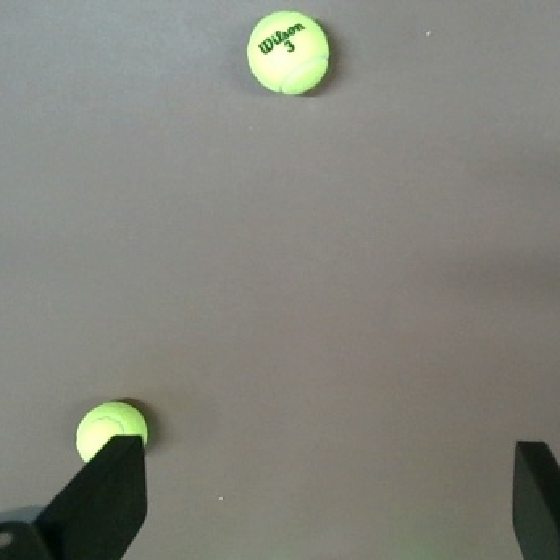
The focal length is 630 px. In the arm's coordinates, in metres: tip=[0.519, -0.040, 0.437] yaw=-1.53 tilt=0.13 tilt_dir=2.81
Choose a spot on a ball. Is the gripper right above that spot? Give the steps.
Ball: at (288, 50)
Going straight down, the gripper lands at: (380, 208)
Offset right in the picture: about -0.072 m
Offset up in the picture: about 0.142 m
Picture right, in the arm's axes = (cos(yaw), sin(yaw)) = (cos(-1.53), sin(-1.53)) = (0.041, -0.999)
Picture up, in the arm's axes = (-sin(yaw), cos(yaw)) = (0.999, 0.041)
Move = offset right * picture right + offset up * picture up = -0.072 * (0.041, -0.999) + 0.142 * (0.999, 0.041) = (0.139, 0.078) m
New position = tip + move = (0.519, -0.040) + (0.139, 0.078) = (0.658, 0.038) m
Length of the move = sqrt(0.139^2 + 0.078^2) = 0.159 m
Lined up (within 0.02 m)? 0.159 >= 0.02, so no
